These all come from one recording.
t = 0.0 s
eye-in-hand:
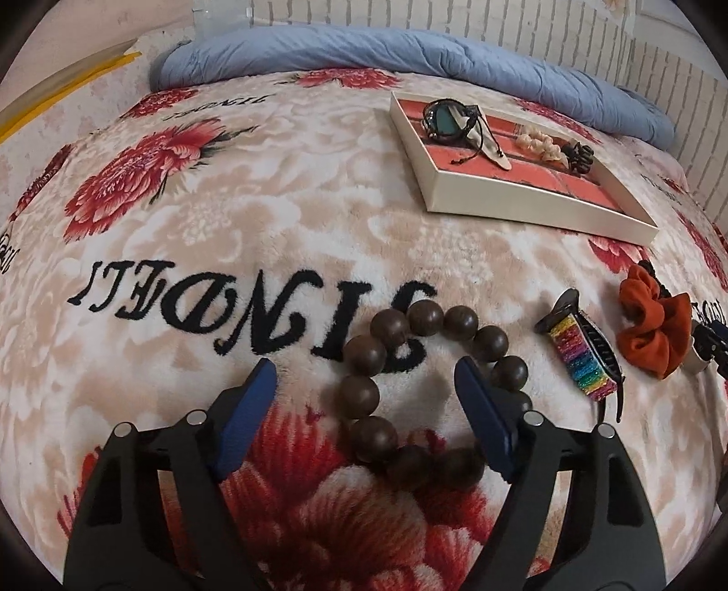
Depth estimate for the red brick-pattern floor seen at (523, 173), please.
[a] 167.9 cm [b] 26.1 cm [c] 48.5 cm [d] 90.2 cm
b
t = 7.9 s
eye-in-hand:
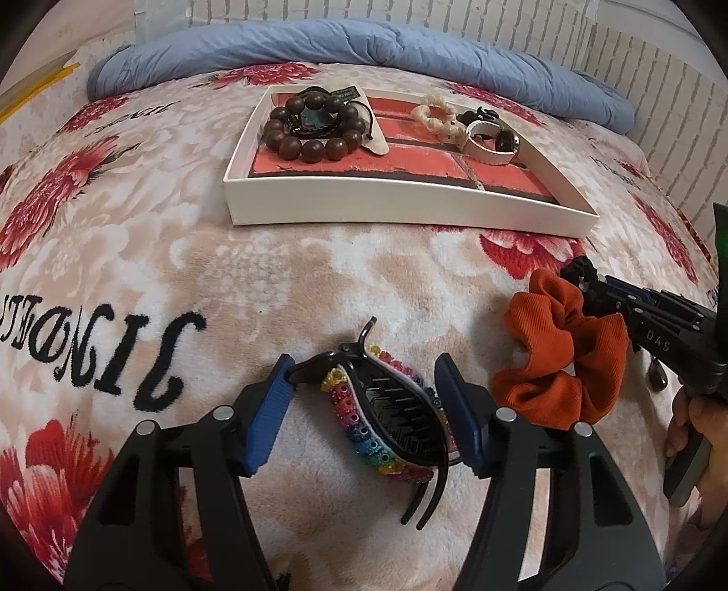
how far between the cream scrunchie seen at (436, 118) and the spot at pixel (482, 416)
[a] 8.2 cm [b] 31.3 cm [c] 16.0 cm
b
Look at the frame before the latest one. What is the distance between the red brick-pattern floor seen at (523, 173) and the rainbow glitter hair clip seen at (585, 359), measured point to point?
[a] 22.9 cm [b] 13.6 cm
a
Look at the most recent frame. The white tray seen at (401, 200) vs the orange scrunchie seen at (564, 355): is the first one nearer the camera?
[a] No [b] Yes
a
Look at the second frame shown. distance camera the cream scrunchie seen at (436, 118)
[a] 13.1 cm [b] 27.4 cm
b
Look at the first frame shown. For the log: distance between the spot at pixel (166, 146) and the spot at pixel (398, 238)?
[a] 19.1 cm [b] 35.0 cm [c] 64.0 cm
b
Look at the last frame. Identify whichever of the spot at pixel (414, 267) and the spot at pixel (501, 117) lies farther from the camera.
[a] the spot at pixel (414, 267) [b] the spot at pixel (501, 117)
b
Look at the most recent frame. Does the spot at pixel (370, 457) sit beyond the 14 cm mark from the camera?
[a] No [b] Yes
a
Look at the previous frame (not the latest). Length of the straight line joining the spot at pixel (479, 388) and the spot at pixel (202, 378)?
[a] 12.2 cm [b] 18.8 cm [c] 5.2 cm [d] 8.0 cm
a
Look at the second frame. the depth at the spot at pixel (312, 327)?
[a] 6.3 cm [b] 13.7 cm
b
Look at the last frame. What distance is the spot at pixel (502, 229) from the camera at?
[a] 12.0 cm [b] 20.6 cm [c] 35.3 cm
b
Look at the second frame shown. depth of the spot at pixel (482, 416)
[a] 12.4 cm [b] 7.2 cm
b
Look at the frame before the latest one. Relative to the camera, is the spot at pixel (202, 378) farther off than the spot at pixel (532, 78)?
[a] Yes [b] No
b
